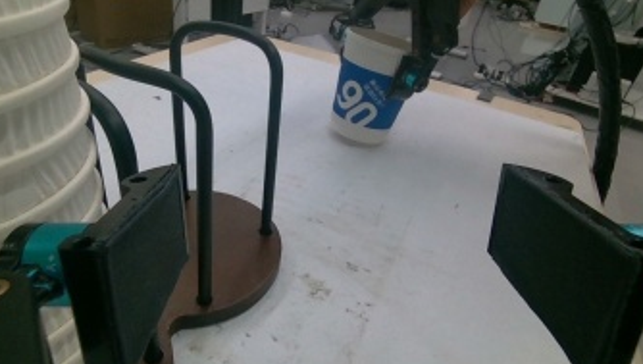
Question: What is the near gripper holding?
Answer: The near gripper's jaws are open and holding nothing.

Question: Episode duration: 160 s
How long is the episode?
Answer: 160 s

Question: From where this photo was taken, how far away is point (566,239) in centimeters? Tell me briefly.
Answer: 8.0 centimeters.

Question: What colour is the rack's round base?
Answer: Dark brown

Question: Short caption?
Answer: A view from a robot's gripper across a white tabletop, with a second gripper at a paper cup and a black wire rack on a brown base.

